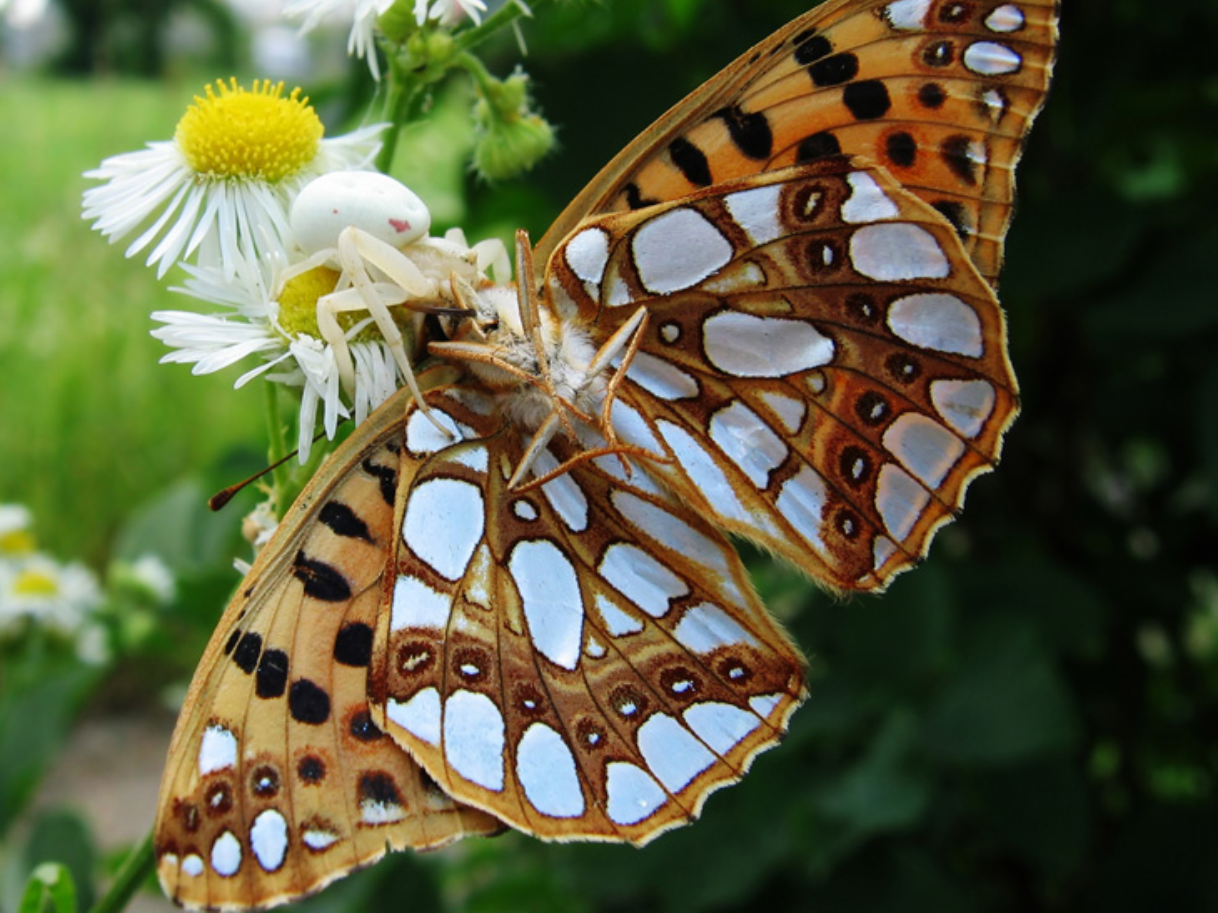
The white daisy flower at <331, 299> lies at roughly seven centimetres from the camera.
